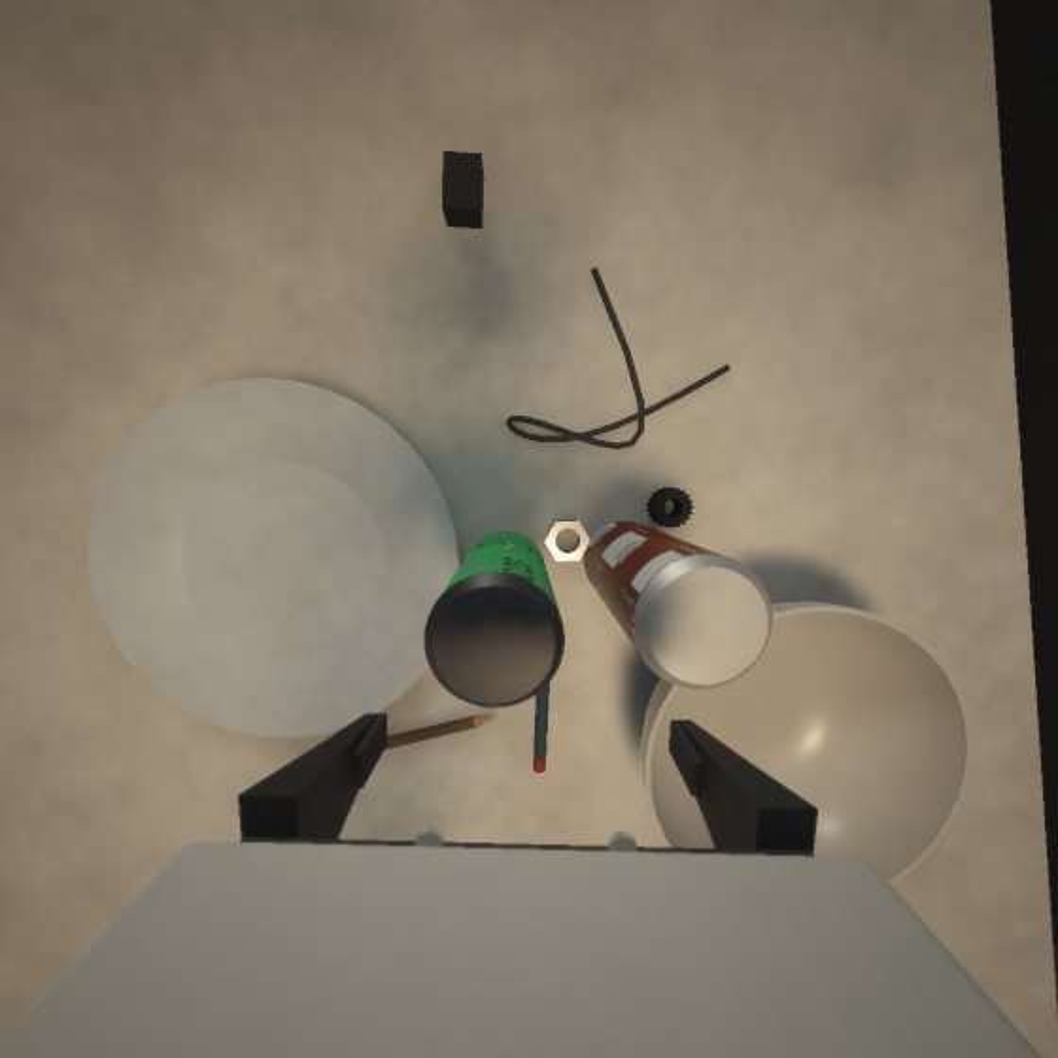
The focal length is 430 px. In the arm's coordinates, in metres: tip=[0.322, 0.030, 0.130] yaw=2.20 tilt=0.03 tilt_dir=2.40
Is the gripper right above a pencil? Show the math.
Pencil: at (541, 730)
Where the gripper would land: (526, 678)
Gap right in the picture ≈ 0.015 m
Gap up in the picture ≈ -0.099 m
Picture right, in the arm's axes = (cos(yaw), sin(yaw)) = (cos(2.20), sin(2.20)) = (-0.589, 0.808)
Picture up, in the arm's axes = (-sin(yaw), cos(yaw)) = (-0.808, -0.589)
Move = gap right · picture right + gap up · picture up = 0.015 · (-0.589, 0.808) + (-0.099) · (-0.808, -0.589) = (0.071, 0.070) m
Goal = tip + move = (0.322, 0.030) + (0.071, 0.070) = (0.393, 0.100) m
Length of the move = √(0.071² + 0.070²) = 0.100 m
Lined up (within 0.02 m)? 0.100 ≥ 0.02, so no
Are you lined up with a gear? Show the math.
Gear: at (679, 507)
Where the gripper would land: (526, 678)
Gap right in the picture ≈ 0.101 m
Gap up in the picture ≈ 0.057 m
Picture right, in the arm's axes = (cos(yaw), sin(yaw)) = (cos(2.20), sin(2.20)) = (-0.589, 0.808)
Picture up, in the arm's axes = (-sin(yaw), cos(yaw)) = (-0.808, -0.589)
Move = gap right · picture right + gap up · picture up = 0.101 · (-0.589, 0.808) + 0.057 · (-0.808, -0.589) = (-0.106, 0.048) m
Goal = tip + move = (0.322, 0.030) + (-0.106, 0.048) = (0.216, 0.078) m
Length of the move = √((-0.106)² + 0.048²) = 0.116 m
Lined up (within 0.02 m)? 0.116 ≥ 0.02, so no
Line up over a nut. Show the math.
Nut: at (571, 552)
Where the gripper would land: (526, 678)
Gap right in the picture ≈ 0.032 m
Gap up in the picture ≈ 0.026 m
Picture right, in the arm's axes = (cos(yaw), sin(yaw)) = (cos(2.20), sin(2.20)) = (-0.589, 0.808)
Picture up, in the arm's axes = (-sin(yaw), cos(yaw)) = (-0.808, -0.589)
Move = gap right · picture right + gap up · picture up = 0.032 · (-0.589, 0.808) + 0.026 · (-0.808, -0.589) = (-0.040, 0.011) m
Goal = tip + move = (0.322, 0.030) + (-0.040, 0.011) = (0.282, 0.041) m
Length of the move = √((-0.040)² + 0.011²) = 0.041 m
Lined up before the move (within 0.02 m)? 0.041 ≥ 0.02, so no
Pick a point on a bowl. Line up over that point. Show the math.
Bowl: at (830, 735)
Where the gripper would land: (526, 678)
Gap right in the picture ≈ 0.215 m
Gap up in the picture ≈ -0.100 m
Picture right, in the arm's axes = (cos(yaw), sin(yaw)) = (cos(2.20), sin(2.20)) = (-0.589, 0.808)
Picture up, in the arm's axes = (-sin(yaw), cos(yaw)) = (-0.808, -0.589)
Move = gap right · picture right + gap up · picture up = 0.215 · (-0.589, 0.808) + (-0.100) · (-0.808, -0.589) = (-0.046, 0.233) m
Goal = tip + move = (0.322, 0.030) + (-0.046, 0.233) = (0.276, 0.263) m
Length of the move = √((-0.046)² + 0.233²) = 0.237 m
Lined up before the move (within 0.02 m)? 0.237 ≥ 0.02, so no
